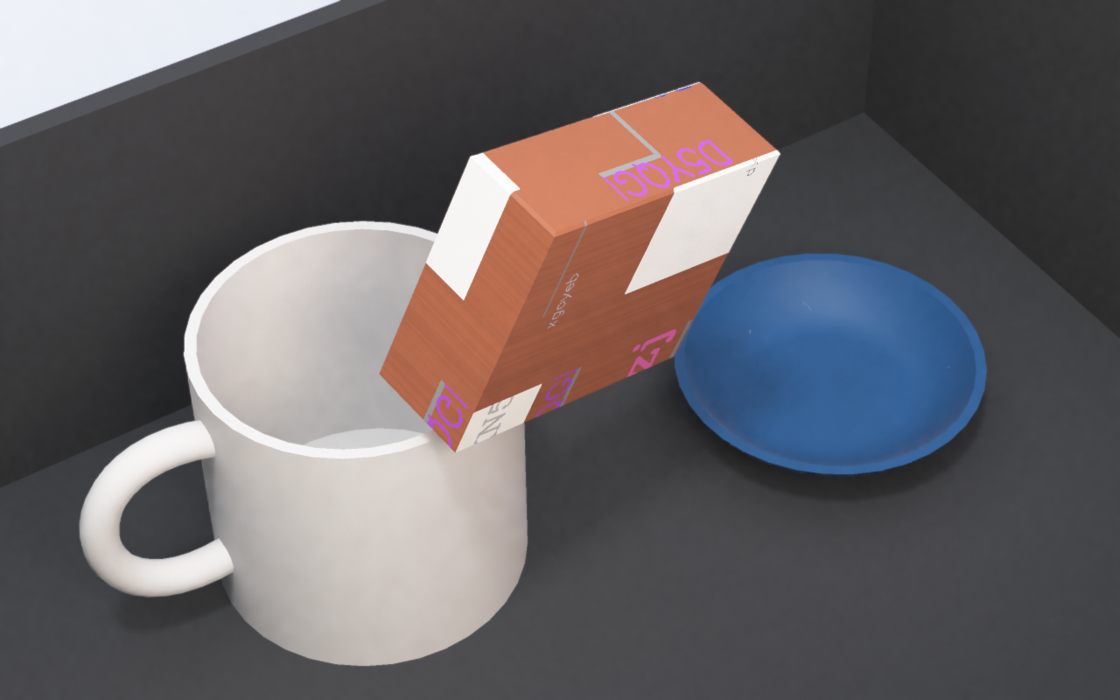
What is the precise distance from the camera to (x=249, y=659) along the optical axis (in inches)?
26.15

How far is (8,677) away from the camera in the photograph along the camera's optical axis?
2.167 feet

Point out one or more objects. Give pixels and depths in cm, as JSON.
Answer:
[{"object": "bowl", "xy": [831, 365], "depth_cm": 73.4}, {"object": "box", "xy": [574, 261], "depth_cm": 56.5}]

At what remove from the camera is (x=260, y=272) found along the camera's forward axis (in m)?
0.660

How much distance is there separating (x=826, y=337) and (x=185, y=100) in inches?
8.14

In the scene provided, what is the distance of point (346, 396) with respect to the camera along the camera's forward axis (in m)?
0.707

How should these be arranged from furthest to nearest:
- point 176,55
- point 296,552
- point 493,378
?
point 176,55
point 296,552
point 493,378

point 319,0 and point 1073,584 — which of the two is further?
point 319,0

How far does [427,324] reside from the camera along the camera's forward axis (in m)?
0.586

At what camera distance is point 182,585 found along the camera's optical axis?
2.148 feet

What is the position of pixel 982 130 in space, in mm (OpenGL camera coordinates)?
(130, 67, -767)

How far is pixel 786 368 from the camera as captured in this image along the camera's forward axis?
0.734 metres

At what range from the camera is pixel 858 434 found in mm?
715

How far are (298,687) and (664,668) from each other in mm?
97

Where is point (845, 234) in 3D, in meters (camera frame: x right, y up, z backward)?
(0.090, 0.036, -0.781)

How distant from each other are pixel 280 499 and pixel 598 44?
0.187 metres

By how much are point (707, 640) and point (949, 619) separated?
66 mm

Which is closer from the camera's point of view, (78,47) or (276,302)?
(276,302)
